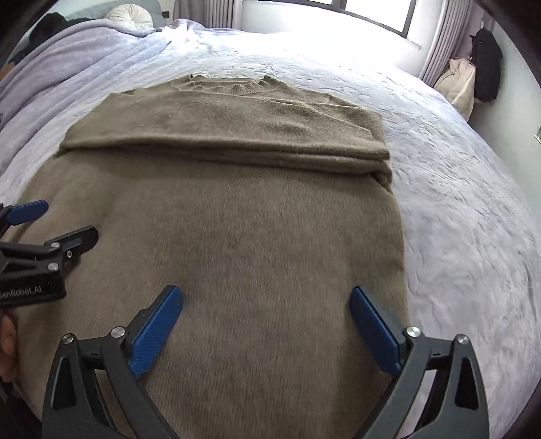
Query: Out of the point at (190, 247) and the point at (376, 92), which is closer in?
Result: the point at (190, 247)
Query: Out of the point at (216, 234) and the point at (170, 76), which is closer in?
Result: the point at (216, 234)
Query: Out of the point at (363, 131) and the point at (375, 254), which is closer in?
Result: the point at (375, 254)
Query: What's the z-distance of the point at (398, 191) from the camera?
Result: ~0.163m
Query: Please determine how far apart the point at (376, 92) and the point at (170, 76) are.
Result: ~0.449m
